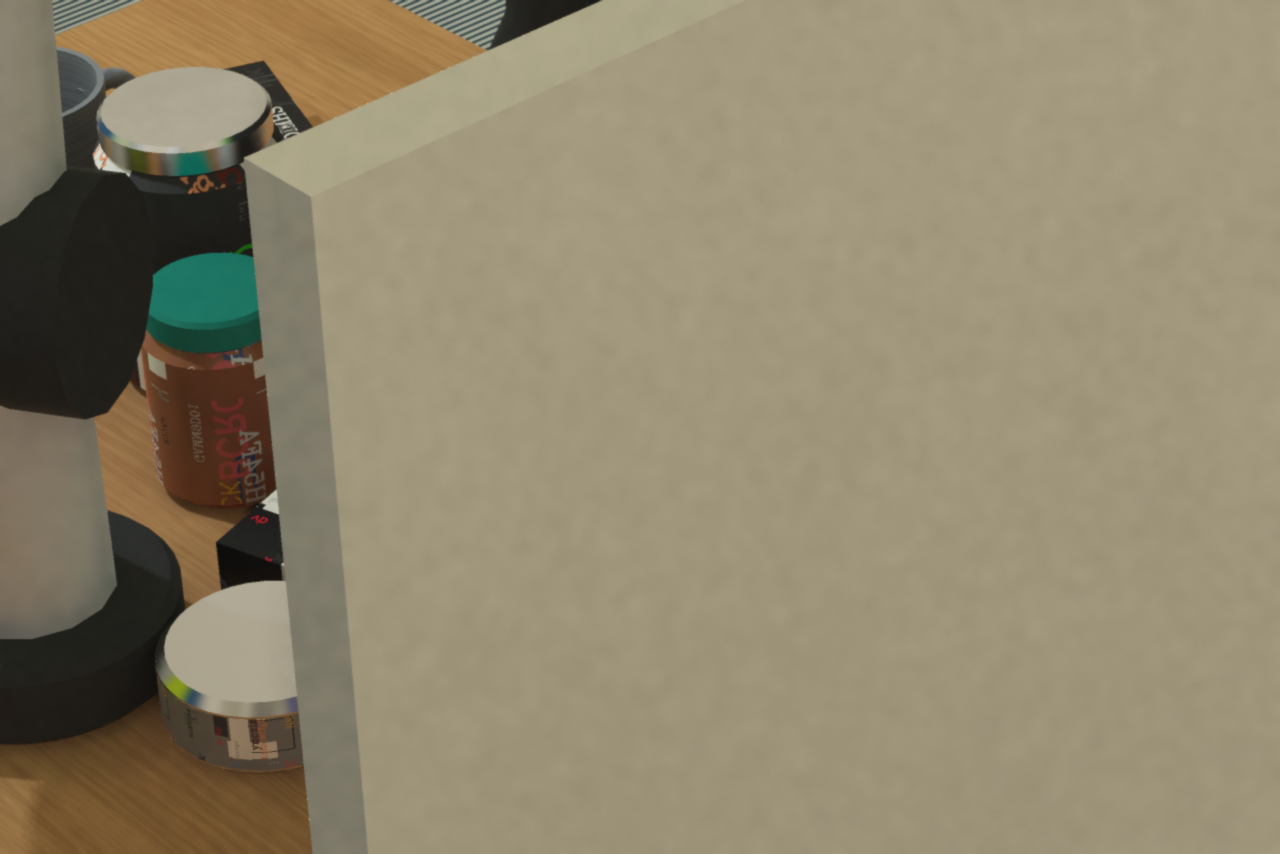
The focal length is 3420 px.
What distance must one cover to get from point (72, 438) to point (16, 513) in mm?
35

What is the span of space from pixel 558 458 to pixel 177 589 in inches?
27.03

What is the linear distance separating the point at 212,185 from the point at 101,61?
363mm

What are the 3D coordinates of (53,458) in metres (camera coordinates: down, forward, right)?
(0.012, 1.294, -0.222)

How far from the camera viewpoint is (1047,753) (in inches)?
34.71

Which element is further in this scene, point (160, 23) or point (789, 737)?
point (160, 23)

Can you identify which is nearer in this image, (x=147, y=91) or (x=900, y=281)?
(x=900, y=281)

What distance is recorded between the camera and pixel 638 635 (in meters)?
0.74

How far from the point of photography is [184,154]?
4.771 feet

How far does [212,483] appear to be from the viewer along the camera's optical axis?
144.7 centimetres

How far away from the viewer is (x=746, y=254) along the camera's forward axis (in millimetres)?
713

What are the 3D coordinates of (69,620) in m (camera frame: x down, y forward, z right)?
(0.075, 1.334, -0.222)

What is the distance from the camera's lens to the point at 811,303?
0.73 meters

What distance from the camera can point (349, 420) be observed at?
0.65 meters

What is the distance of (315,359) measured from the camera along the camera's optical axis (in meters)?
0.64

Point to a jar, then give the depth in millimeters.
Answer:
(208,382), 1418 millimeters

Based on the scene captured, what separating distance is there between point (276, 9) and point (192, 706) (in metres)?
0.64

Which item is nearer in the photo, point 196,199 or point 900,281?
point 900,281
